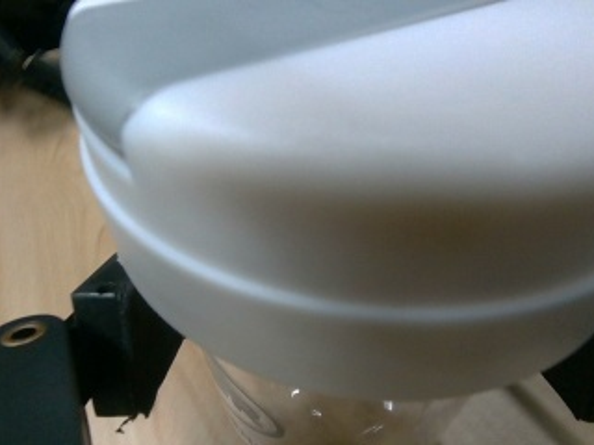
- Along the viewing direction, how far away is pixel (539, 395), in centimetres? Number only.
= 12.7
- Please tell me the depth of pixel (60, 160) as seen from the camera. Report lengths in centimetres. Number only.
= 23.6
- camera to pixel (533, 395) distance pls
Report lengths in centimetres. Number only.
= 12.8
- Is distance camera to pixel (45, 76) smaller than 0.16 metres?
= Nope.
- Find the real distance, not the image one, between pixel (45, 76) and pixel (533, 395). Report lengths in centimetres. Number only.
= 29.6
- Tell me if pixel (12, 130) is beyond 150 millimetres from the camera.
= Yep.
